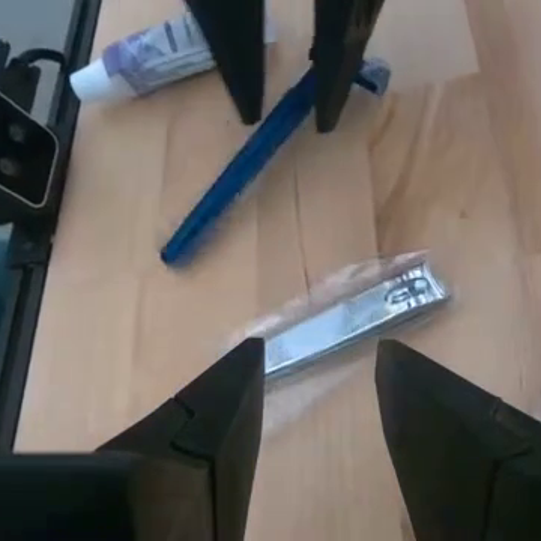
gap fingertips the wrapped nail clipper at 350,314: 5.6 centimeters
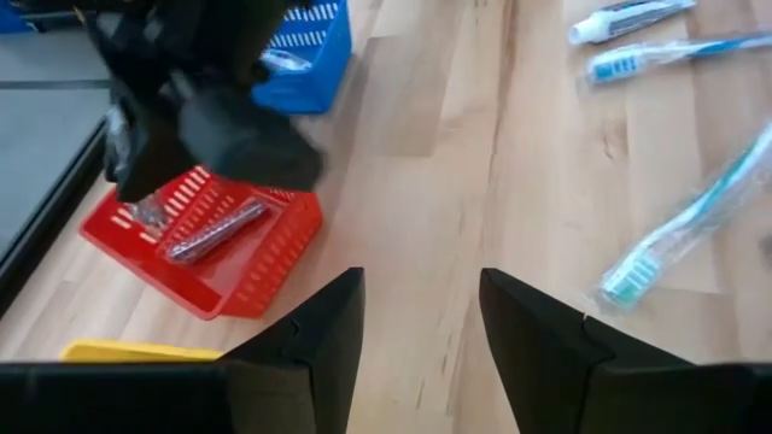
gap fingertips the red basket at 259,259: 15.7 centimeters
